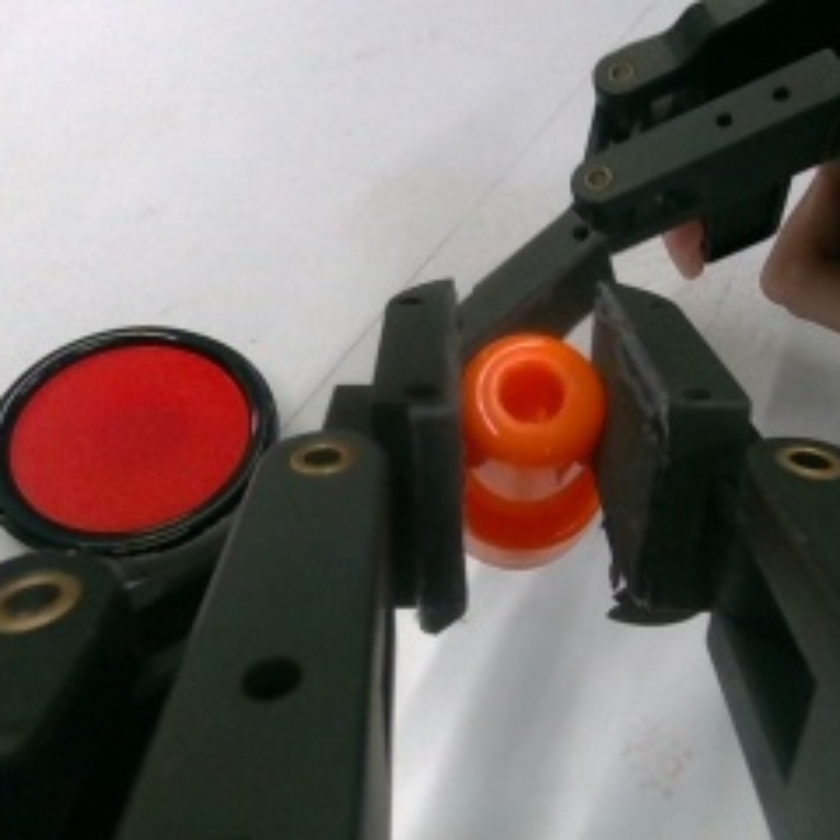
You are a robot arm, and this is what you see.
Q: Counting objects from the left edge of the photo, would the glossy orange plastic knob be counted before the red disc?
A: no
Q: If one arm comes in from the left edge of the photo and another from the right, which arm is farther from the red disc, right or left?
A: right
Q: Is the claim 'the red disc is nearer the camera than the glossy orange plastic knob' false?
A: yes
